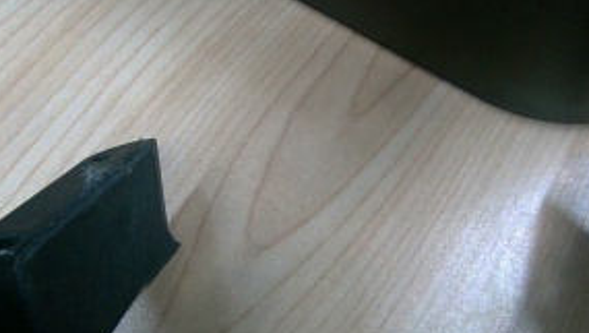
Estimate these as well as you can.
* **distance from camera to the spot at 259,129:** 11 centimetres
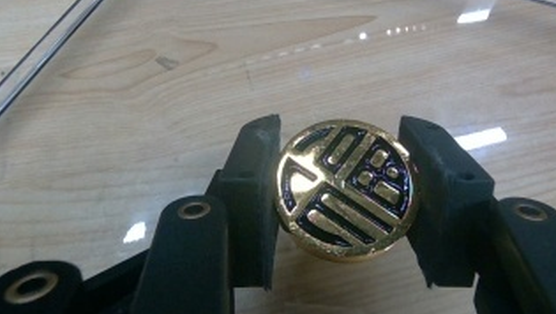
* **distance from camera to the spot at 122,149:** 14 centimetres
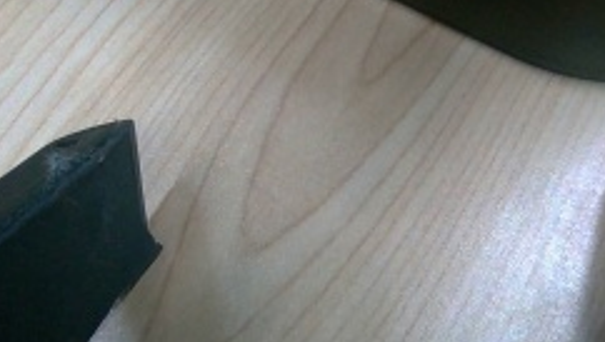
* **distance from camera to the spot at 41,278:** 7 centimetres
